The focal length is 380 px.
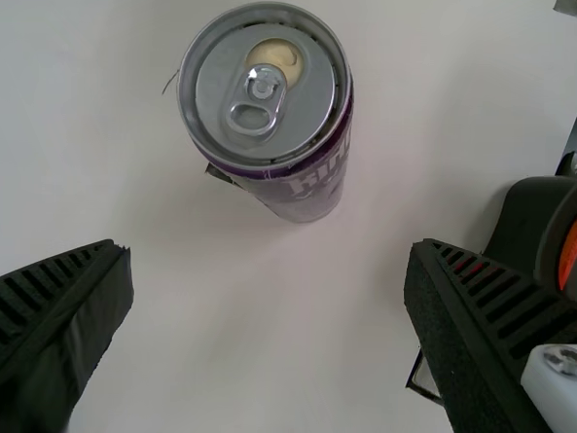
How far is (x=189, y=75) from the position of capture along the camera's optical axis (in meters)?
0.126

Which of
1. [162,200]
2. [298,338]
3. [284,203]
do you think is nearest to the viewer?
[284,203]

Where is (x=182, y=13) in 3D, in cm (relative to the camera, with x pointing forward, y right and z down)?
(29.0, -8.1, -15.6)

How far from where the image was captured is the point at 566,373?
61mm

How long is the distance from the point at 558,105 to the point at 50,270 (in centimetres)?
30.3

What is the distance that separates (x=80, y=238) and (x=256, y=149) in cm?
21.8

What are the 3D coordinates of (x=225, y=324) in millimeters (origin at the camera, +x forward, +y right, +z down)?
(262, -43, 74)

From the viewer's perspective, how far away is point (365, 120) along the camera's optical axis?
0.872 ft

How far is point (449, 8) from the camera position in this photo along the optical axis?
0.267m

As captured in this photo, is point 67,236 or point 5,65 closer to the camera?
point 67,236

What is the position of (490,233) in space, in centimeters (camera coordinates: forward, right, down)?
(24.8, 13.4, 1.1)

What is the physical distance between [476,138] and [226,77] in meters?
0.199

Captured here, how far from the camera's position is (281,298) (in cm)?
25.9

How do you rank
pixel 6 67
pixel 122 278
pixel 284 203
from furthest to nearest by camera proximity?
pixel 6 67 > pixel 284 203 > pixel 122 278

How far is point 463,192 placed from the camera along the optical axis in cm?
25.3

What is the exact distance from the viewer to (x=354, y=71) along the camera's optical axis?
27.0 centimetres

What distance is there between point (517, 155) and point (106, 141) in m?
0.294

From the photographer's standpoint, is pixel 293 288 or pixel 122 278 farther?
pixel 293 288

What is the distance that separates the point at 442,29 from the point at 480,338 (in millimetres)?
256

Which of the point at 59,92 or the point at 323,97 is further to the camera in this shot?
the point at 59,92

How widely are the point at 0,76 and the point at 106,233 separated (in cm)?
15.7

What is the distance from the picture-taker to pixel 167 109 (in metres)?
0.283

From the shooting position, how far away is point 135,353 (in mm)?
266
